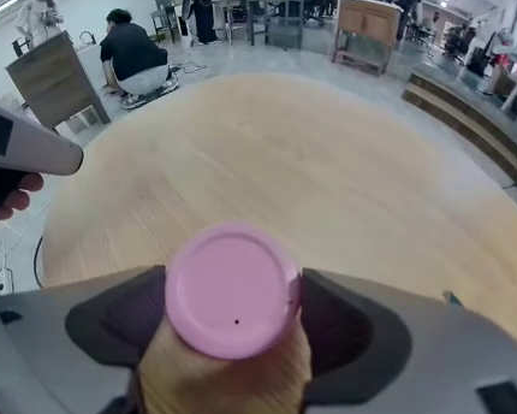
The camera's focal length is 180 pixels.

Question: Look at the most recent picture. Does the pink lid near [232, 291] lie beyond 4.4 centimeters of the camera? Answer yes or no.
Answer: yes

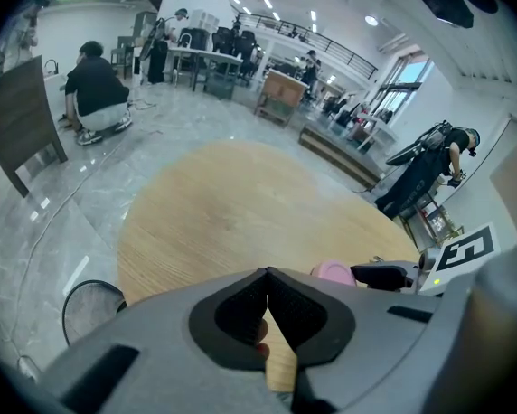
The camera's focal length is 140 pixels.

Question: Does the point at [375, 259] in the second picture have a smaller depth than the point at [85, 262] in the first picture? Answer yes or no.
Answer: no

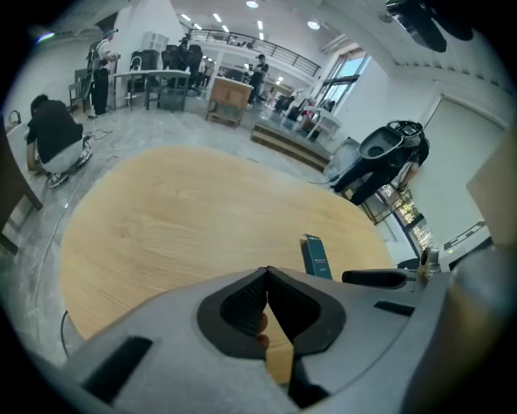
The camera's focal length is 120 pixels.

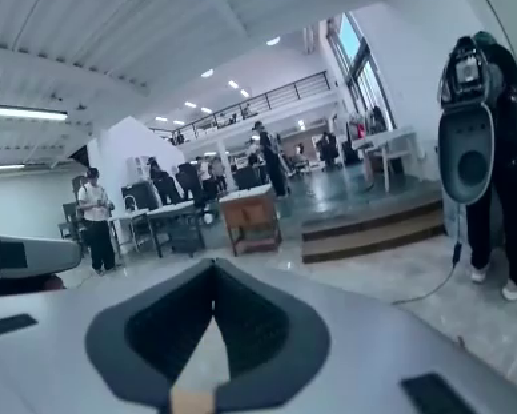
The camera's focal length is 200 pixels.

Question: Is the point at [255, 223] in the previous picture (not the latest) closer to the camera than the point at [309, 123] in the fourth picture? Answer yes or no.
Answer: yes

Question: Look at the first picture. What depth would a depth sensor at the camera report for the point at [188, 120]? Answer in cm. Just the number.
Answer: 22.3

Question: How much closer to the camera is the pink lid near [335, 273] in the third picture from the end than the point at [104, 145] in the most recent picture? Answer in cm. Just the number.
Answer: 289.7

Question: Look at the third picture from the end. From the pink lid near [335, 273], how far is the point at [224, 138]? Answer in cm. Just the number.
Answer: 132.3

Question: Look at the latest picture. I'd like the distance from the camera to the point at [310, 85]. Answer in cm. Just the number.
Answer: 422.6

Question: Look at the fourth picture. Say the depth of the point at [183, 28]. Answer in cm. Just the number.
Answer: 156.8

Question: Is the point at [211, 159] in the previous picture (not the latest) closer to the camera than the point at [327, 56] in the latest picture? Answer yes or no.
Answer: yes

